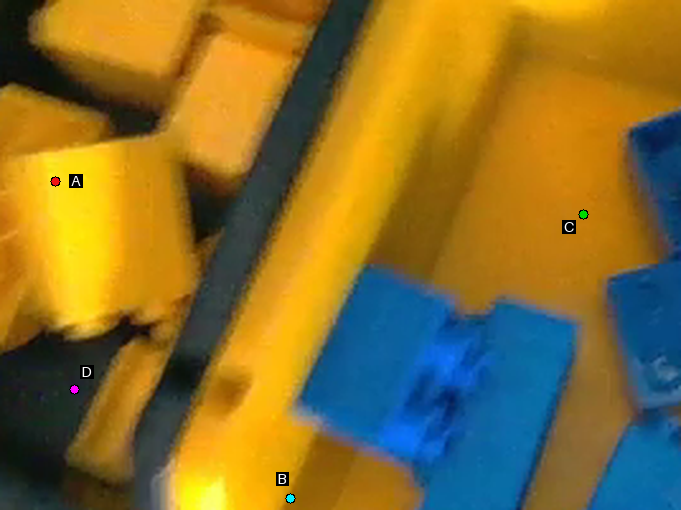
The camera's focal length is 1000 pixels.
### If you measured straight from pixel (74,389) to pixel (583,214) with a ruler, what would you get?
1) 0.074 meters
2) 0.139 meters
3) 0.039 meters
2) 0.139 meters

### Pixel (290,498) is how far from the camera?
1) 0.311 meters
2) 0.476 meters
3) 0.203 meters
3) 0.203 meters

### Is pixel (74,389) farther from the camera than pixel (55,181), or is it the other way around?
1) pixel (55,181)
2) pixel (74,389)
2) pixel (74,389)

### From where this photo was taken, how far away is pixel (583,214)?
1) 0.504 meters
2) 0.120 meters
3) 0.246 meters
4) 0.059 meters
3) 0.246 meters

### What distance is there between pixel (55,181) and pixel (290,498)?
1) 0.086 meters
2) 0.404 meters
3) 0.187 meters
1) 0.086 meters

